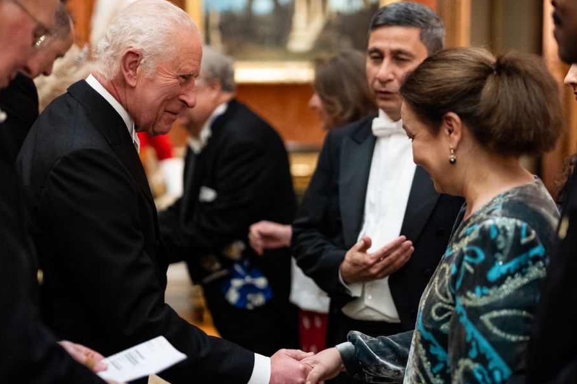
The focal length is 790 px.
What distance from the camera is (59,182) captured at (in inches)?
84.3

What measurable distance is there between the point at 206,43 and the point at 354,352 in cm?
621

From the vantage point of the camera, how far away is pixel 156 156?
6185 mm

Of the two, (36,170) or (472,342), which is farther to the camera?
(36,170)

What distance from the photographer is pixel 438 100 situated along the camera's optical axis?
1.98m

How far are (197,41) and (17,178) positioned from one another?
3.35ft

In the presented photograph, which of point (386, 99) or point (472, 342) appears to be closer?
point (472, 342)

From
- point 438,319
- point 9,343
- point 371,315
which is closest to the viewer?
point 9,343

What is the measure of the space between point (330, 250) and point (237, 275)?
42.8 inches

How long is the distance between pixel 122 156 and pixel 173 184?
3.78 meters

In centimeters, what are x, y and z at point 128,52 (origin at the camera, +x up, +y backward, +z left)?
(42, -240, 48)

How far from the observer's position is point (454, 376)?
1.76m

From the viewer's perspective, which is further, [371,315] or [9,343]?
[371,315]

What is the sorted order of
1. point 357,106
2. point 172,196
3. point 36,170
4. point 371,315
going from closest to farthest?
point 36,170
point 371,315
point 357,106
point 172,196

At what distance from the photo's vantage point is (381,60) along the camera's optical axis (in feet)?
10.9

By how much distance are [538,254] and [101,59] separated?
4.78ft

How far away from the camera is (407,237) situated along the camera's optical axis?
9.53ft

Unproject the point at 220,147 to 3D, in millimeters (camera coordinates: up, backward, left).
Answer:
(234, -4176, 359)

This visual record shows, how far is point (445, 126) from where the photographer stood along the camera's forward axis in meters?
1.99

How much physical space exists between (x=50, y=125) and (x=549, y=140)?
1382 millimetres

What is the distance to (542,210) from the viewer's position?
1.80 m

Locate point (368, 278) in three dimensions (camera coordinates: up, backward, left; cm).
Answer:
(-32, -289, -29)

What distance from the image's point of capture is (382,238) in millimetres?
2979
